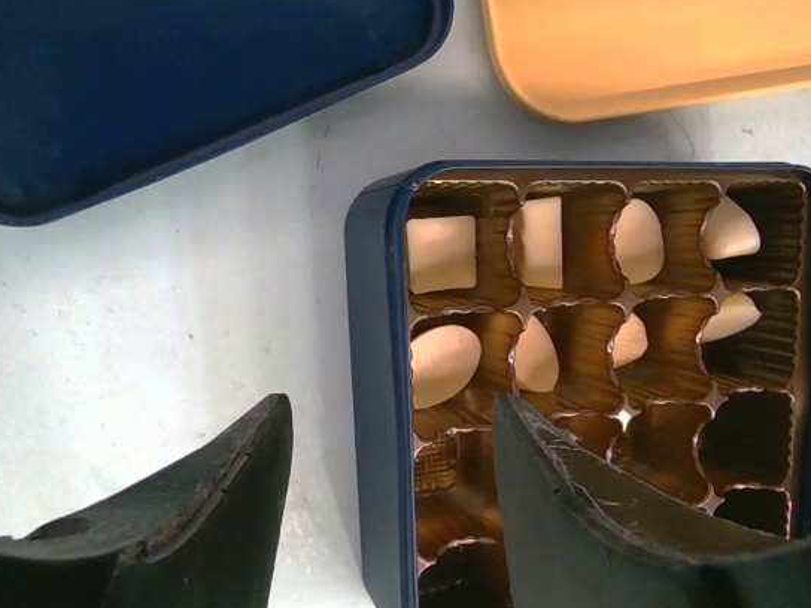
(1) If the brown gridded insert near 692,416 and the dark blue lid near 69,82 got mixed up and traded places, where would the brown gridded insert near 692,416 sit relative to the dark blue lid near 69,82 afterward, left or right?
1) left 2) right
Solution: 1
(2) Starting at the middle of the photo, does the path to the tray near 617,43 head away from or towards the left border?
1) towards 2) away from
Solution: 2
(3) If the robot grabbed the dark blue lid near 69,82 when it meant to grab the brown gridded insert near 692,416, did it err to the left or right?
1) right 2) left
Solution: 2
